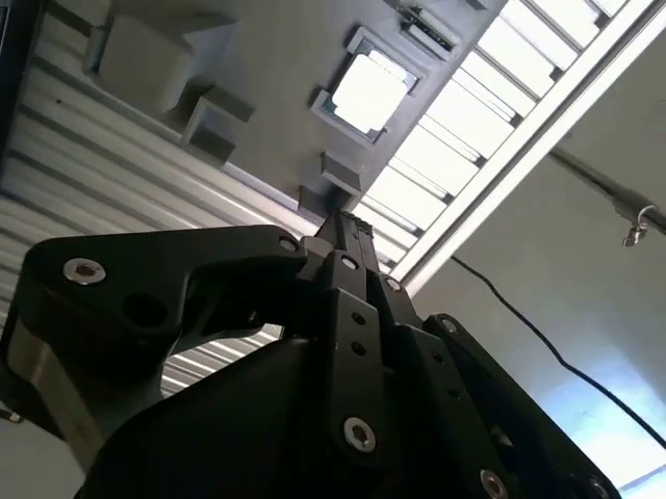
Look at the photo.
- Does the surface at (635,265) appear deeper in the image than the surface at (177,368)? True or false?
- true
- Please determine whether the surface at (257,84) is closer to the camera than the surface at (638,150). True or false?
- true
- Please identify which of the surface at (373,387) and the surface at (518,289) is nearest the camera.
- the surface at (373,387)
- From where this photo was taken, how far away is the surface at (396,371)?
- 93 mm
